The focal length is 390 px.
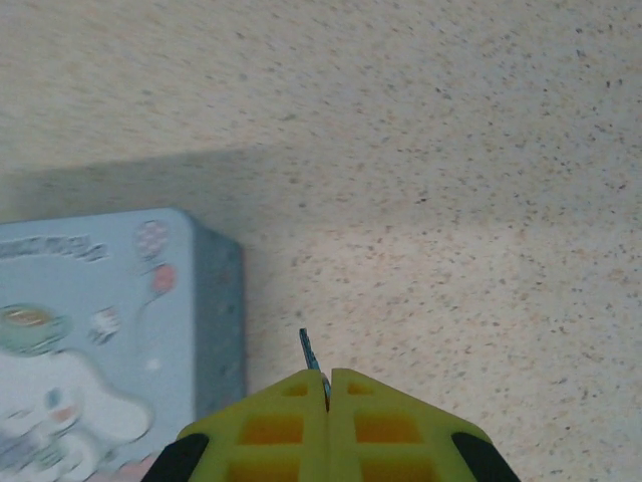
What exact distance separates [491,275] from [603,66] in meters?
0.146

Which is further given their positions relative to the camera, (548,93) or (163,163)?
(163,163)

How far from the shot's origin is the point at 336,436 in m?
0.063

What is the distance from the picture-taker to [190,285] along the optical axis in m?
0.171

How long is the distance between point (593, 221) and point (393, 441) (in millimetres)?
212

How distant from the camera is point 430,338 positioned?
225mm

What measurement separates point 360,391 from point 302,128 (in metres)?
0.207

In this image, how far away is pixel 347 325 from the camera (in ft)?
0.764

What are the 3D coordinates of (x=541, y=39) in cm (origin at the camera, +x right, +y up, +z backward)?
(13.8, 12.9, -24.4)

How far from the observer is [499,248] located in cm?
22.8

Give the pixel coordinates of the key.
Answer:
[308,351]

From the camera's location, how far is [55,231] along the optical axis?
0.185 meters

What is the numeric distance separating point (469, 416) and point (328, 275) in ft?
0.365

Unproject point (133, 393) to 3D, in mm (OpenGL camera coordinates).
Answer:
(-81, -64, -167)

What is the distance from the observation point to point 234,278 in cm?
23.2

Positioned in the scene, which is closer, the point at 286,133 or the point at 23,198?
the point at 286,133

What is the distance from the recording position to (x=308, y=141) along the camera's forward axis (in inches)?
10.05

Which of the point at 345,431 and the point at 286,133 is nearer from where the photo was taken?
the point at 345,431
